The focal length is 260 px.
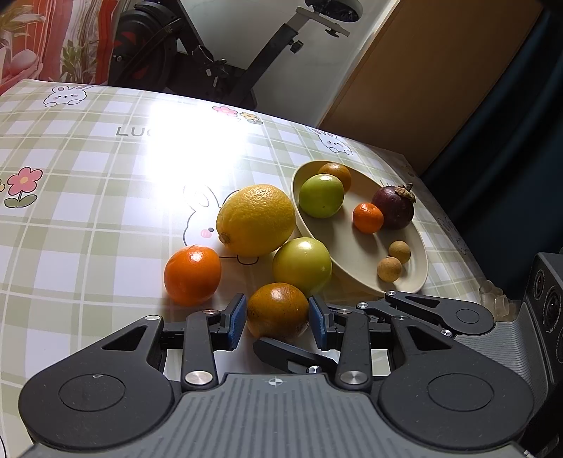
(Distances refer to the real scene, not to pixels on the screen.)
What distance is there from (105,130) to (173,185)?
0.402 feet

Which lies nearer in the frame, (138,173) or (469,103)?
(138,173)

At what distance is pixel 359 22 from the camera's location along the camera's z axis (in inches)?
27.49

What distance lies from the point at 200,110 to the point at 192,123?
46 millimetres

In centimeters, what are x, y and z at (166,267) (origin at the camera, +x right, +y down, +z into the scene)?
(-7.0, 1.9, 15.7)

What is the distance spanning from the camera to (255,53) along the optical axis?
1.018m

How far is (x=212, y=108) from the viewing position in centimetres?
36.0

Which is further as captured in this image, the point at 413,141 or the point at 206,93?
the point at 206,93

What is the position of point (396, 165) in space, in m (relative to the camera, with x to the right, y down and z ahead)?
(0.269, -0.161, 0.534)

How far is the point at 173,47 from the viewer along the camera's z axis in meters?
0.782

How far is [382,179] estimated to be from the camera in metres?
0.441

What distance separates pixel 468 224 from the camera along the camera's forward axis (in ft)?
1.677

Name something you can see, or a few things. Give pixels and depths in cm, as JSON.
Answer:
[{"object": "green apple", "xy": [302, 266], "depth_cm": 18.7}, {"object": "mangosteen", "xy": [393, 208], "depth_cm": 29.5}, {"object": "beige plate", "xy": [352, 247], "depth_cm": 27.7}, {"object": "dark orange", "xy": [278, 310], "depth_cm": 14.5}, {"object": "tangerine", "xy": [193, 275], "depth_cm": 15.5}, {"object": "big yellow citrus", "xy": [257, 218], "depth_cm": 18.4}]

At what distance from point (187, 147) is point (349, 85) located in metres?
0.468

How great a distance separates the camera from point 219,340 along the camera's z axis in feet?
0.324

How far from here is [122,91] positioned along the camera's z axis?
30.2cm

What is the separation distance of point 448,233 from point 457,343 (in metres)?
0.475
